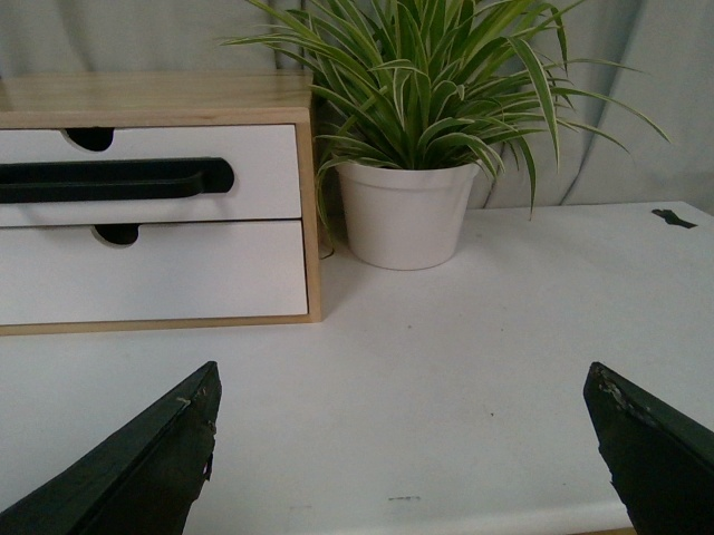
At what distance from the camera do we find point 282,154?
0.35 meters

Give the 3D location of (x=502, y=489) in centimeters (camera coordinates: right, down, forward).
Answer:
(9.7, 14.5, 29.4)

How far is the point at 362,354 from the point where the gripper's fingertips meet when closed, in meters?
0.32

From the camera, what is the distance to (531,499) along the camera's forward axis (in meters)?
0.29

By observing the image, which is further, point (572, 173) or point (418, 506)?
point (572, 173)

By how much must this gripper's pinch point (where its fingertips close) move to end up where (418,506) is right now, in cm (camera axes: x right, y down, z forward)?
(3.2, 12.9, 18.5)

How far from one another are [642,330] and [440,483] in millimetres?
282

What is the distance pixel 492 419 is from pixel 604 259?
0.33 meters

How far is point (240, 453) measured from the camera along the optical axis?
1.060ft

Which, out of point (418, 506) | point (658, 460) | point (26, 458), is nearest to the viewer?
point (658, 460)

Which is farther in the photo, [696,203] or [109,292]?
[696,203]

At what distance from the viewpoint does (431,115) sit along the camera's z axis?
0.45 metres

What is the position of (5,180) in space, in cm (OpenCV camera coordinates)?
(-27.3, -7.2, 34.1)

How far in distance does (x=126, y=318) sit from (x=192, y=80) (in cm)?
25.7

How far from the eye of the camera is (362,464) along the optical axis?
31.3 cm

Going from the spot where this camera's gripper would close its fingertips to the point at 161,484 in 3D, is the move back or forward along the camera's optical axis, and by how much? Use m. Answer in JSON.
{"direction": "back", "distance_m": 0.025}

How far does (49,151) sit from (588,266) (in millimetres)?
574

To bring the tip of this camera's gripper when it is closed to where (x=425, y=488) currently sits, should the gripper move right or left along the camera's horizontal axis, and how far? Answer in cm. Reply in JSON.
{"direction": "right", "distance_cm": 3.8}

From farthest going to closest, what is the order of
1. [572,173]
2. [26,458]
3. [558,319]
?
[572,173] > [558,319] > [26,458]

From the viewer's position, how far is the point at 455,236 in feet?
1.81

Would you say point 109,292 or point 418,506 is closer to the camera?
point 418,506

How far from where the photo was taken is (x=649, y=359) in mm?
405

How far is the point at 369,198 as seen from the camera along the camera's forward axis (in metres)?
0.49

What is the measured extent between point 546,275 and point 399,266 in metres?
0.18

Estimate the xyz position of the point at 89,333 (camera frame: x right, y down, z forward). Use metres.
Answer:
(-0.269, 0.061, 0.443)

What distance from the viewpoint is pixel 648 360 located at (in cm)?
40.4

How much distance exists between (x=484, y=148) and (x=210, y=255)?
275 millimetres
